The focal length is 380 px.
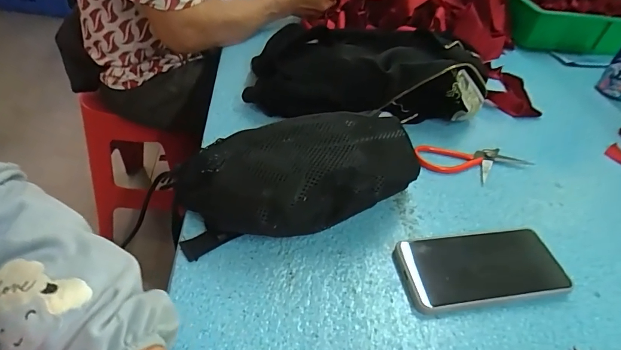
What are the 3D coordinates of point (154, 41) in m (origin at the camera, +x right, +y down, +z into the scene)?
(-0.297, -0.255, 0.726)

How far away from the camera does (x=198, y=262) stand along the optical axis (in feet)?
1.191

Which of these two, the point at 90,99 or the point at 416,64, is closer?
the point at 416,64

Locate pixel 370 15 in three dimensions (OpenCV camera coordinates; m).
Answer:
(0.110, -0.290, 0.696)

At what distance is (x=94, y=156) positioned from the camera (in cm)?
95.6

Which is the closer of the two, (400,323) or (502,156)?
(400,323)

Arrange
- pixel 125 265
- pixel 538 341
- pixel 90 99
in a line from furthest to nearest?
pixel 90 99, pixel 538 341, pixel 125 265

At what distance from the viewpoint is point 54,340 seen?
0.235 metres

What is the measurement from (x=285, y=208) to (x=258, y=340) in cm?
11.2

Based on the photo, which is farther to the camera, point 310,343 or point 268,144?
point 268,144

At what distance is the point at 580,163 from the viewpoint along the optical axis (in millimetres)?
526

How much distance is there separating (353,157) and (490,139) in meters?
0.285

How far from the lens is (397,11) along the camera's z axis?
0.668 m

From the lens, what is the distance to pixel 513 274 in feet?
1.225

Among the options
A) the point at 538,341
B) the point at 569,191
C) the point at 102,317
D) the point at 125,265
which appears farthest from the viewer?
the point at 569,191

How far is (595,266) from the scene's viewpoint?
406 mm

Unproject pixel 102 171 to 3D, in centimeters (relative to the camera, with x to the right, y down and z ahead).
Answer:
(-52.9, -1.0, 96.7)

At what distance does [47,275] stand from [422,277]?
1.005 ft

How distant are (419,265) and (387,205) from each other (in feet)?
0.282

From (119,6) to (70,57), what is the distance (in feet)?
0.764

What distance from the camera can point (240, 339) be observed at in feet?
1.041

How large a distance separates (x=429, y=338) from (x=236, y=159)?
0.238 meters

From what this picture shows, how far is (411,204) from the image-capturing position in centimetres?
44.5
